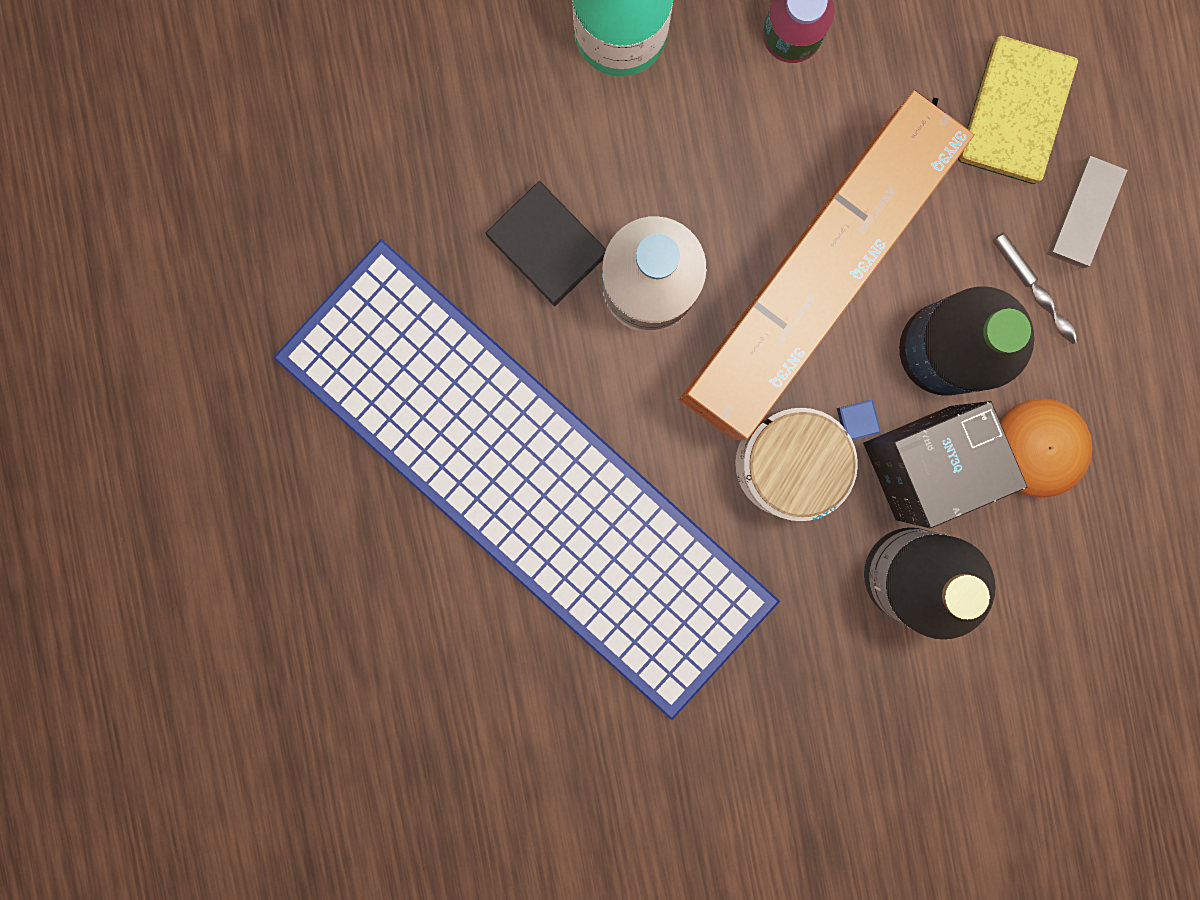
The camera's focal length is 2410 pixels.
the box located at <945, 464> depth estimate ... 1.74 meters.
the bottle located at <652, 273> camera distance ... 1.65 meters.
point <867, 269> depth ... 1.76 meters.
